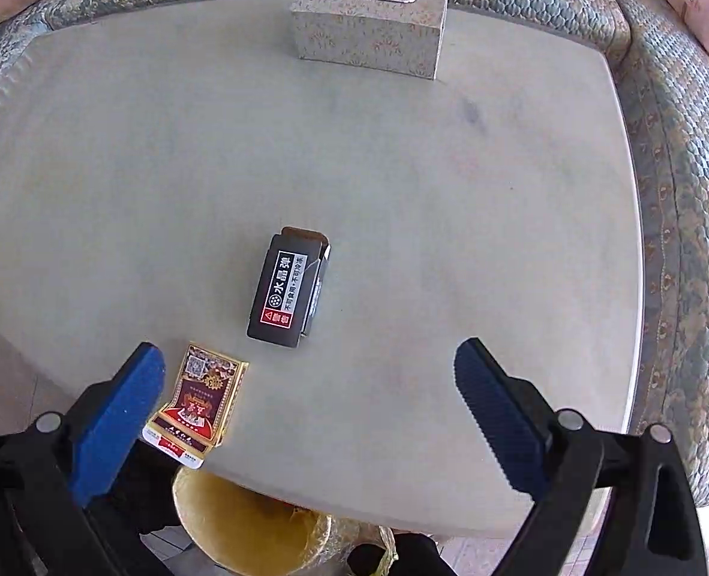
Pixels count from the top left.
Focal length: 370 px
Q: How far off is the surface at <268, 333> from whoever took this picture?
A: The depth is 319 millimeters.
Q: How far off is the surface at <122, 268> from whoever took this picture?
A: The depth is 369 millimeters.
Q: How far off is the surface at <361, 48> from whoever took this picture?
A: The depth is 386 millimeters.
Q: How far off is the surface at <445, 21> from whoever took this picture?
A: The depth is 435 millimeters.
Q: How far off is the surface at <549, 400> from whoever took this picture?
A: The depth is 318 millimeters.
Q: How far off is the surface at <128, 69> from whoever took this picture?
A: The depth is 453 millimeters.
